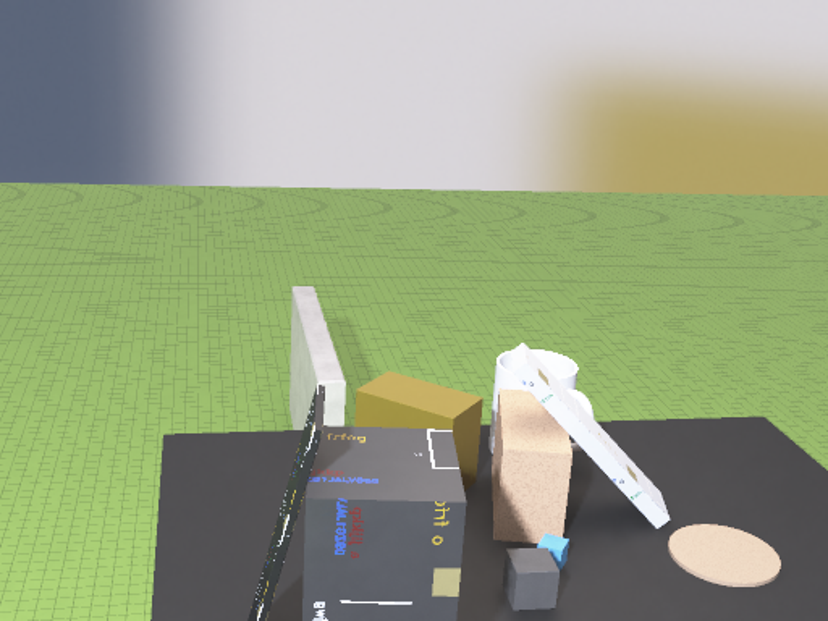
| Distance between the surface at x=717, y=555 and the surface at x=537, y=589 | 20.2 cm |
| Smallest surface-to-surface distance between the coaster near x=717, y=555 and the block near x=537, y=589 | 13.5 cm |
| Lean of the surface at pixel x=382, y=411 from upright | 0° |
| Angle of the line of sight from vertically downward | 71° |
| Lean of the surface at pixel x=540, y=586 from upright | 0° |
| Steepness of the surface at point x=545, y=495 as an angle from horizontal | 90° |
